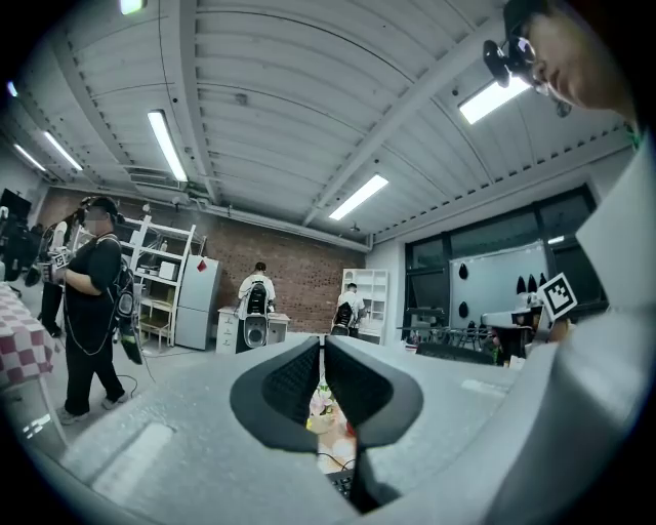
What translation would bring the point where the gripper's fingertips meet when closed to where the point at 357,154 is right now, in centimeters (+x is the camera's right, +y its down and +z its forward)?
(36.2, -124.4, 142.8)

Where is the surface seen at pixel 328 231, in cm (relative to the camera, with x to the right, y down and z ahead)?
(10.4, -74.4, 403.2)

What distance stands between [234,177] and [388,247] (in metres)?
3.52

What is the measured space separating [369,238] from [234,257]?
324.8 cm

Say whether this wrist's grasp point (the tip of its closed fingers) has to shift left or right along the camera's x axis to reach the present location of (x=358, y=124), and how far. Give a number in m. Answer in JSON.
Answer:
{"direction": "right", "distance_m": 0.346}

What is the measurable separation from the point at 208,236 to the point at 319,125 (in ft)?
9.46

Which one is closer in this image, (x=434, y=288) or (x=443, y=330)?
(x=443, y=330)

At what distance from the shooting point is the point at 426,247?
3.02 m

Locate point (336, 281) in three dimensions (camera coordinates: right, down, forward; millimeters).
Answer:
(302, 551, 3816)

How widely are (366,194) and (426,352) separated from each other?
182.2 cm

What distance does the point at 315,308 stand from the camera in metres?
3.46

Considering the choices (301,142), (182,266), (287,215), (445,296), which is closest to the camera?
(301,142)

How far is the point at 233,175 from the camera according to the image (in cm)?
219.4

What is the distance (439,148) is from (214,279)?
3631 millimetres

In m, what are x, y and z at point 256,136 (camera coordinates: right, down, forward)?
(-0.824, -1.495, 1.507)

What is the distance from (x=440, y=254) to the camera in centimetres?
270.6

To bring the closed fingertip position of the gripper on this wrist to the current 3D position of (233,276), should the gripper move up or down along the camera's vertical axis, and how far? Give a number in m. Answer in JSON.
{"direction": "down", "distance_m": 0.290}

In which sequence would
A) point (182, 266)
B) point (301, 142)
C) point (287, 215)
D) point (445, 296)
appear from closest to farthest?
point (301, 142)
point (182, 266)
point (445, 296)
point (287, 215)

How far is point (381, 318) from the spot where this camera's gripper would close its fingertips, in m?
3.42

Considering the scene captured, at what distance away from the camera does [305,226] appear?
136.52 inches

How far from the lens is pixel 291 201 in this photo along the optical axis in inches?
113.36

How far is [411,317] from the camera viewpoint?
9.999 feet

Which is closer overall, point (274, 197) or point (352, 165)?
point (352, 165)

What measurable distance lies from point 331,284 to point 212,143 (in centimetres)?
354.1

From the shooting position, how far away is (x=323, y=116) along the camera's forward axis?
49.37 inches

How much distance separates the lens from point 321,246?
381.0cm

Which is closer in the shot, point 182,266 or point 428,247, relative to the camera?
point 182,266
